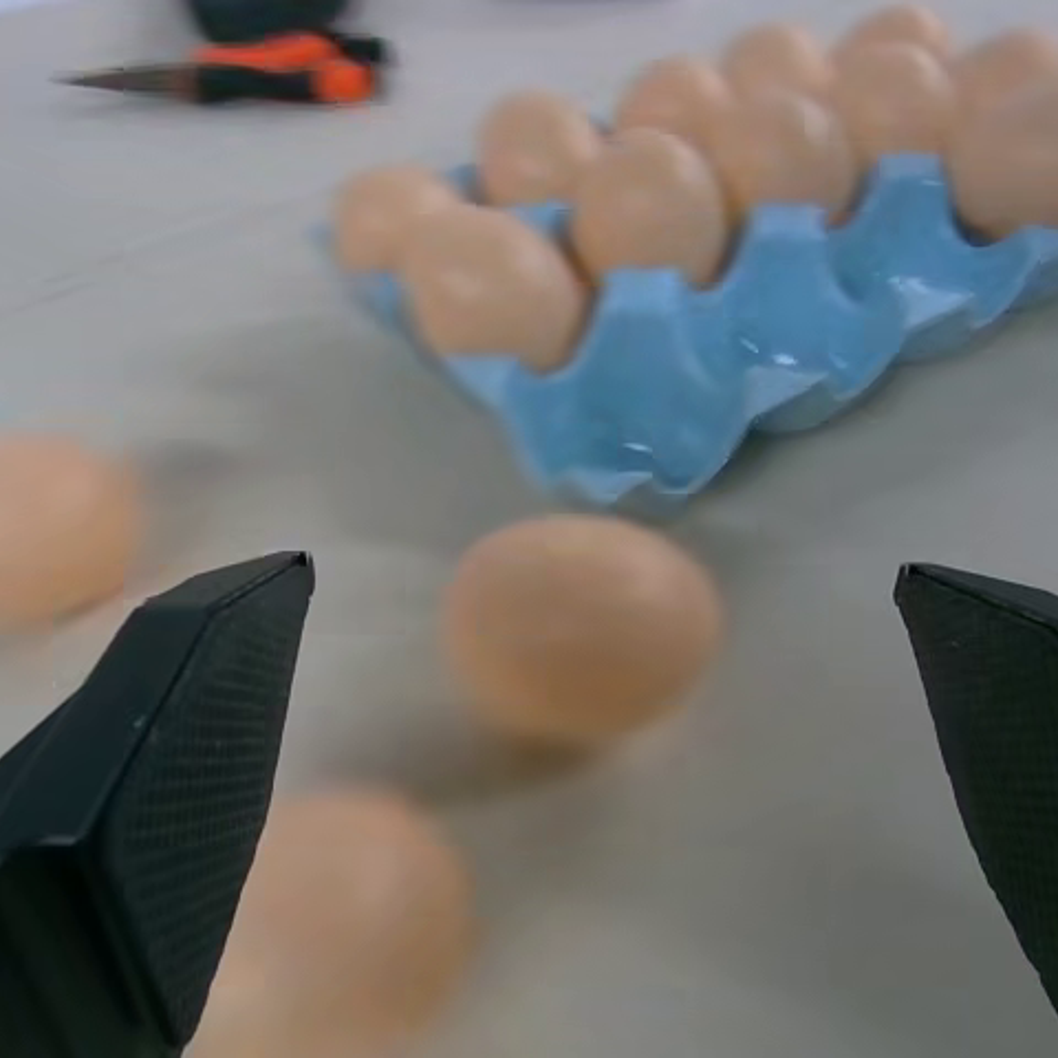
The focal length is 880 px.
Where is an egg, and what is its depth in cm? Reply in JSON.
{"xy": [578, 622], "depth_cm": 13.7}
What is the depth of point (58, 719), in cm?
6.4
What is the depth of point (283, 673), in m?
0.094
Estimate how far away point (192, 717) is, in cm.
6.8
